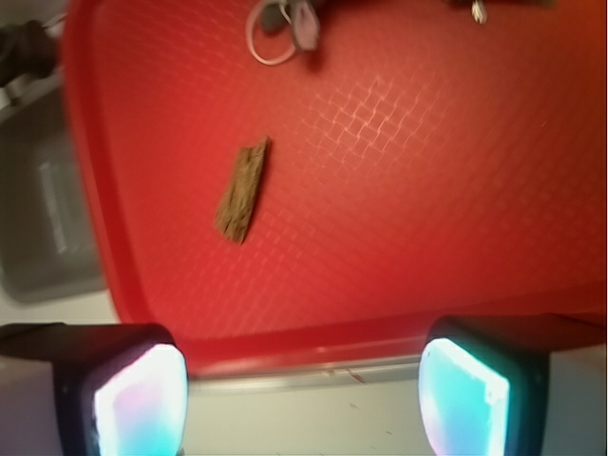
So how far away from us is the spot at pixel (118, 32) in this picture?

I'd estimate 219 mm.

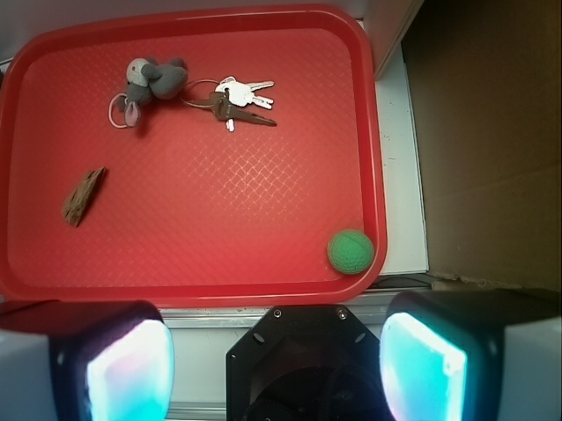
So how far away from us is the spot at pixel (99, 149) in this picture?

I'd estimate 297 mm.

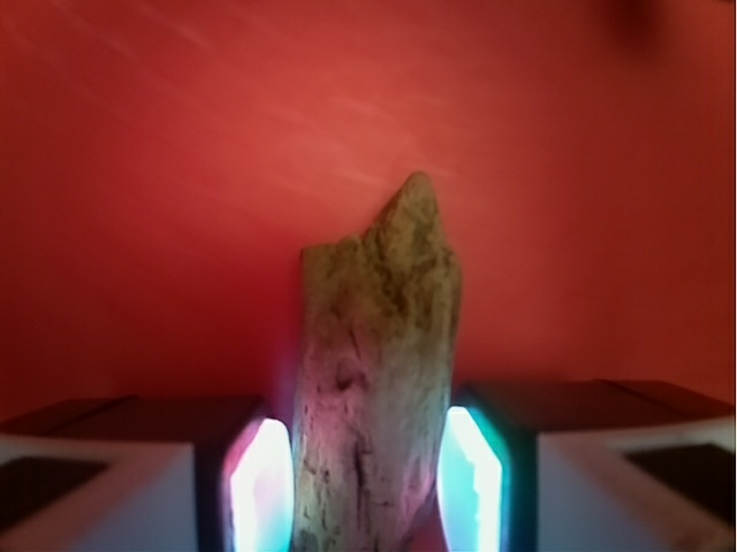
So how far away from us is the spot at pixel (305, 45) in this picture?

I'd estimate 60 mm.

